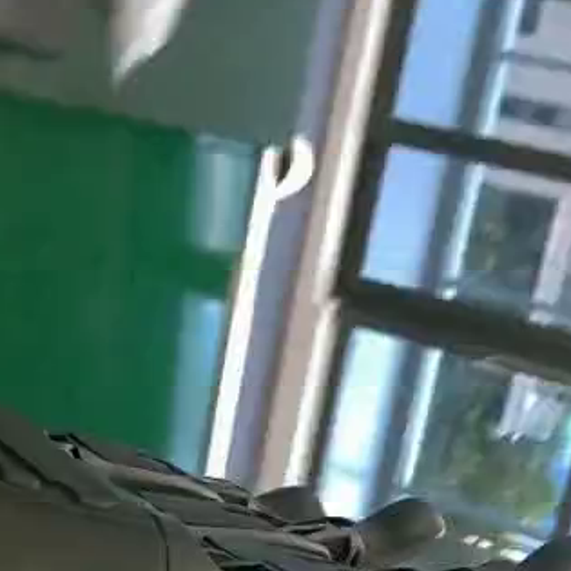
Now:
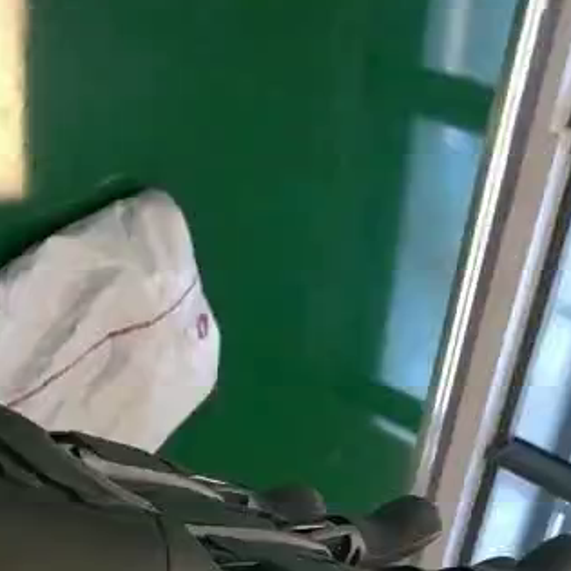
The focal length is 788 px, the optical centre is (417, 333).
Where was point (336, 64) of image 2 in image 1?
[48, 282]
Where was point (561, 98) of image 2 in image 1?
[321, 273]
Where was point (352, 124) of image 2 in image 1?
[70, 336]
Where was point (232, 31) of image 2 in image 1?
out of view
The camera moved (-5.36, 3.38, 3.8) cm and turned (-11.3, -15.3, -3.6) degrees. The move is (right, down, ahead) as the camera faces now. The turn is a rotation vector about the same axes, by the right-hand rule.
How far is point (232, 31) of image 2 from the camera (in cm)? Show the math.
Match in image 1: out of view, so can't triangulate
Depth: about 56.4 cm
